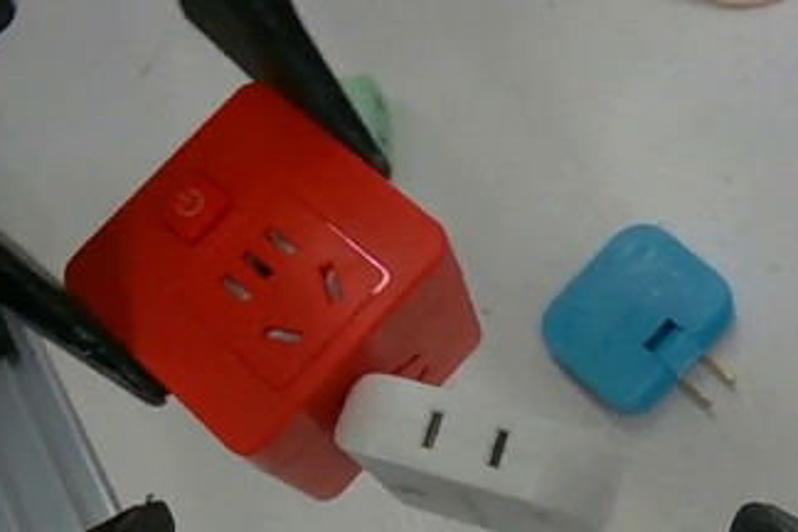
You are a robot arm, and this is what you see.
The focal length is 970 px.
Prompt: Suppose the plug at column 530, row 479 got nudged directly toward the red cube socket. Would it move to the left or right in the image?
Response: Left

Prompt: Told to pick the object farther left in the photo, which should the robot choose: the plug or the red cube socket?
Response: The red cube socket

